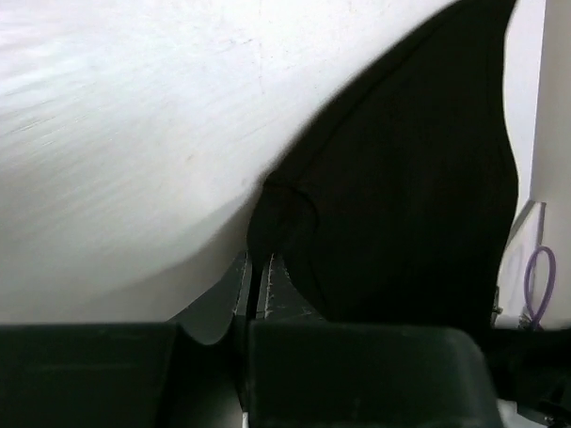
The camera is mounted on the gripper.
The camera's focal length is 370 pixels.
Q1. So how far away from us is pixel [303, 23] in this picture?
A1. 160 millimetres

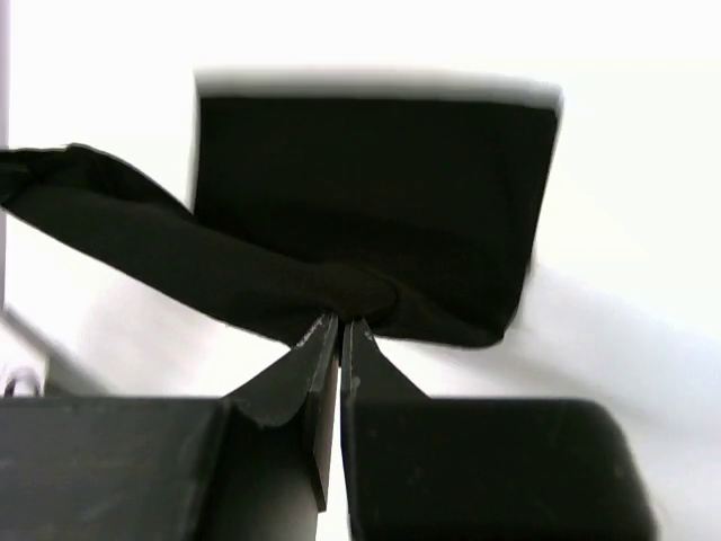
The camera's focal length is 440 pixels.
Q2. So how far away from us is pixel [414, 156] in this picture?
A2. 300 millimetres

